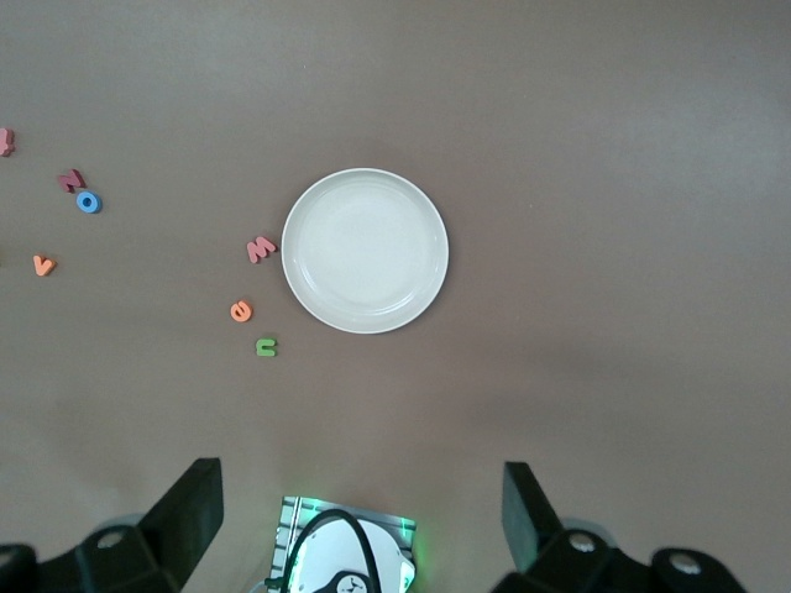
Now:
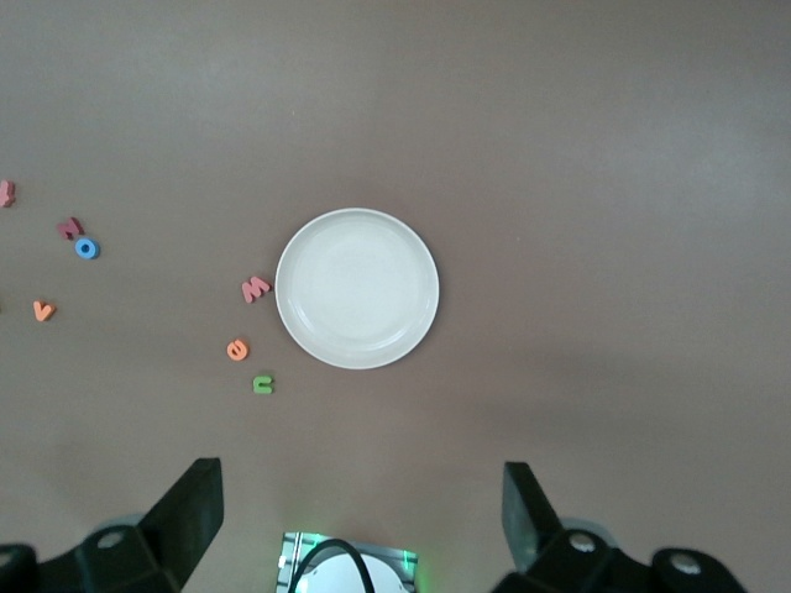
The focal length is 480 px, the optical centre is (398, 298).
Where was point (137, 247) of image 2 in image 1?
[141, 202]
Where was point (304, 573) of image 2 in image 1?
[304, 540]
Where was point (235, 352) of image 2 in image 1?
[239, 313]
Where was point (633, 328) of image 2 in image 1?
[643, 300]
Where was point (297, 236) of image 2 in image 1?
[305, 195]
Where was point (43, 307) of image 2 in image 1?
[44, 261]
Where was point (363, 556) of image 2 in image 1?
[363, 523]
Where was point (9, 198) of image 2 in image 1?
[8, 147]
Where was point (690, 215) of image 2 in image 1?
[707, 187]
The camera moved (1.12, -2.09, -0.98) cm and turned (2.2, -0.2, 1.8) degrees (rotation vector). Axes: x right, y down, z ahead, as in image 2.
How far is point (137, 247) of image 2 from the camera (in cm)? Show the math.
Same point in image 1: (141, 202)
Lens distortion: small
Without the rotation = (141, 202) rotated by (-2.2, 0.2, -1.8) degrees = (142, 229)
Parallax in y = 229 − 247 = -18 px
Pixels from centre = 229 − 298 = -69 px
Depth = (focal length × move down − pixels from centre × move ahead) / parallax = (480 × (-2.09) − (-69) × (-0.98)) / (-18) = (-1003.2 − 67.62) / (-18) = -1070.82 / (-18) = 59.5 cm
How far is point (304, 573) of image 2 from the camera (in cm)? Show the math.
Same point in image 1: (304, 540)
Lens distortion: small
Without the rotation = (304, 540) rotated by (-2.2, 0.2, -1.8) degrees = (312, 566)
Parallax in x = 312 − 304 = 8 px, too small to triangulate
Depth by eye ≈ 68.1 cm
